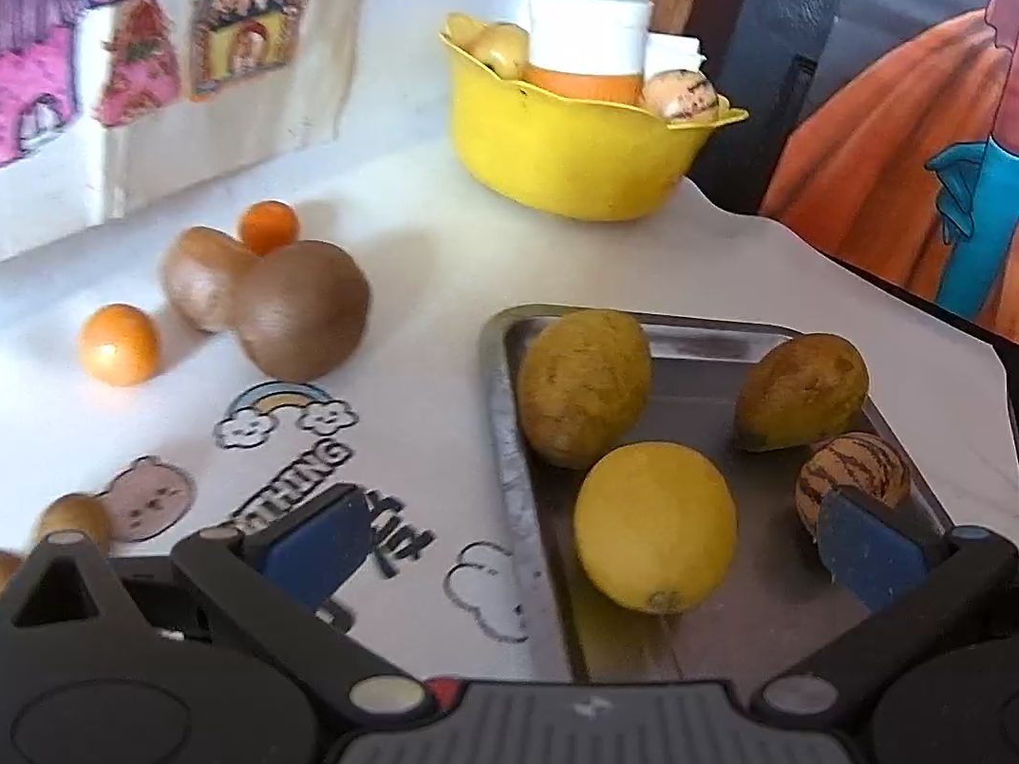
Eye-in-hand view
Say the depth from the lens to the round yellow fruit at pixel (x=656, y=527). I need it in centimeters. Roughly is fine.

Around 22 centimeters.

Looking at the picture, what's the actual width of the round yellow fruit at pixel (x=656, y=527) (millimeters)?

Approximately 55 millimeters.

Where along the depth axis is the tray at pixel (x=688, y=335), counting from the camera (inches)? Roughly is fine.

That's 15 inches.

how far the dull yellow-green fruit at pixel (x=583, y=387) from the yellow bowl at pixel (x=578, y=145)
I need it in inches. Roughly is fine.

Looks like 8 inches.

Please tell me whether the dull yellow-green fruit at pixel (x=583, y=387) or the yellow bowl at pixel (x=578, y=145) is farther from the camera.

The yellow bowl, I'd say.

